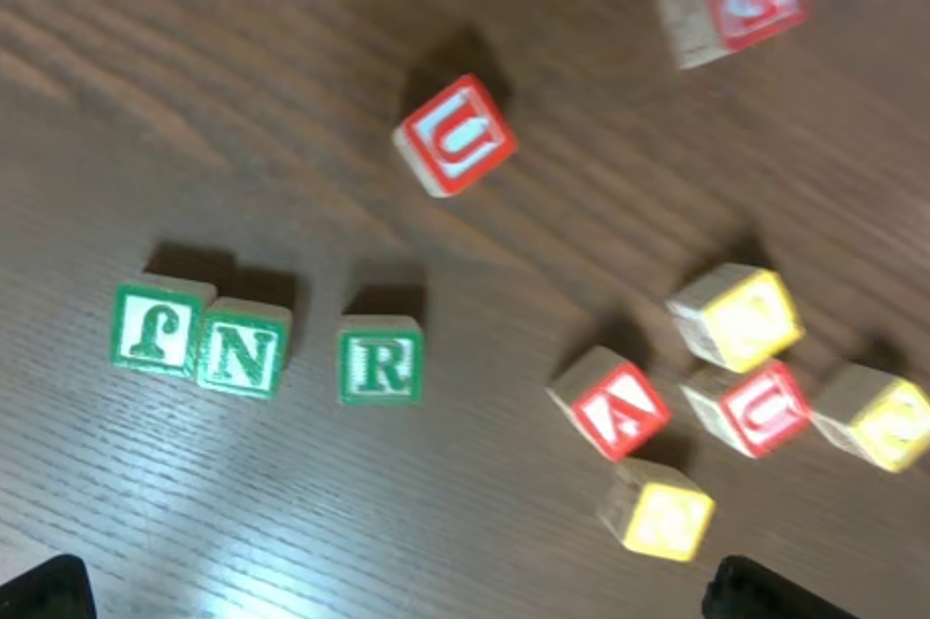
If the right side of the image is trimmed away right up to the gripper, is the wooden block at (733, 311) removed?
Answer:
yes
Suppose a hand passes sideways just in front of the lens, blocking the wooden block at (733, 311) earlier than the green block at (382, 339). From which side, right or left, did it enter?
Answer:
right
